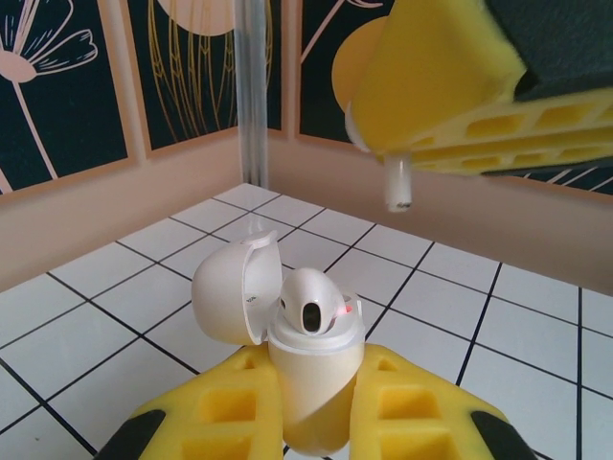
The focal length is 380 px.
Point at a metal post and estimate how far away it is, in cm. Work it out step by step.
Location: (251, 96)
Opposite edges: (236, 94), (266, 94)
Size in the image = 266 − 236 = 30 px
Actual size ≈ 5.7 cm
Depth = focal length × actual size ÷ size in the image = 380 × 5.7 ÷ 30 = 72.2 cm
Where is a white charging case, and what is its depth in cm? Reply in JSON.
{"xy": [308, 383], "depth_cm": 7.5}
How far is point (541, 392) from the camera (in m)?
0.36
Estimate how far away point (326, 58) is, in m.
0.65
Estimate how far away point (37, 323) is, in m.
0.41
